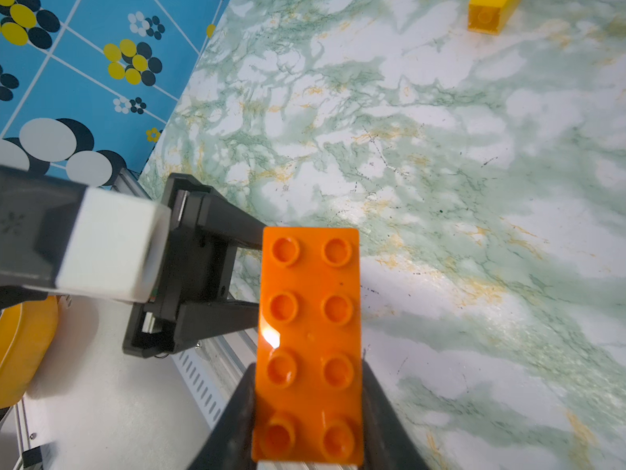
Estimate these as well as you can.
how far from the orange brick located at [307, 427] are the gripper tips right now approx. 2.2 centimeters
